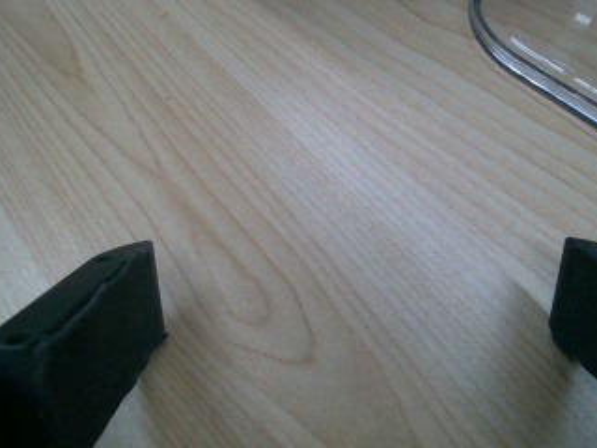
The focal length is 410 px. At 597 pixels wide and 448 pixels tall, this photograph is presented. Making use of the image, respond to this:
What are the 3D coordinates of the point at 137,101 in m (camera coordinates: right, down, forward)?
(-0.051, -0.039, 0.132)

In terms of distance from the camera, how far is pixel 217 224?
4.33 inches

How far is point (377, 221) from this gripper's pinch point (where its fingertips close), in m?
0.011

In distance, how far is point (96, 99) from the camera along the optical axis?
13.3 centimetres

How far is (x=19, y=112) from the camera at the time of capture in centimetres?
13.2

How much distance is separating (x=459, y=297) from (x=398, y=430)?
34mm

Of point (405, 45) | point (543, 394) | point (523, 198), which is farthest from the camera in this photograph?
point (405, 45)

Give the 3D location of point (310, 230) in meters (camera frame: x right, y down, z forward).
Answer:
(0.003, 0.002, 0.108)

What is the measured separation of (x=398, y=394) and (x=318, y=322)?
24 millimetres

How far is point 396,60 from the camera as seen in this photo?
0.443 ft

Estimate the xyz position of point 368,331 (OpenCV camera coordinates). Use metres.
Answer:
(0.017, 0.025, 0.095)

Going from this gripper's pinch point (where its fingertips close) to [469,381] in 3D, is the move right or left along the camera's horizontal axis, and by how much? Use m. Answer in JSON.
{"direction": "right", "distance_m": 0.024}

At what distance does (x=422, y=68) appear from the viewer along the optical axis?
5.23 inches

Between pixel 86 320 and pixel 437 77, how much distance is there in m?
0.121

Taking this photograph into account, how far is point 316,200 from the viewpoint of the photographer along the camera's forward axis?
112 mm

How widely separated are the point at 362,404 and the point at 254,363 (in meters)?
0.026

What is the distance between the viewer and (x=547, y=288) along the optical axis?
0.318 feet

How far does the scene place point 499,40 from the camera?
13.6 centimetres

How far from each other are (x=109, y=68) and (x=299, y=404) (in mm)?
123

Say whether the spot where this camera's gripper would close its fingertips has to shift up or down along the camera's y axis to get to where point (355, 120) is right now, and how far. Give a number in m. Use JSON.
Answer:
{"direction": "up", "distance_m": 0.038}

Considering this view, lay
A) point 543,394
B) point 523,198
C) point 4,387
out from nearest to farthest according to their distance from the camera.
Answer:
point 4,387
point 543,394
point 523,198

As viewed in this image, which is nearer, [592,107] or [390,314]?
[390,314]

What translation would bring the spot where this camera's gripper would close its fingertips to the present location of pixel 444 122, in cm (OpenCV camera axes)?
(3.1, -3.8, 1.0)

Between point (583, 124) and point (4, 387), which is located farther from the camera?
point (583, 124)

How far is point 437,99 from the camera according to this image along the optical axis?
0.126m

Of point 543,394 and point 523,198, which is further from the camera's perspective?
point 523,198

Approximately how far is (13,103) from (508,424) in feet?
0.546
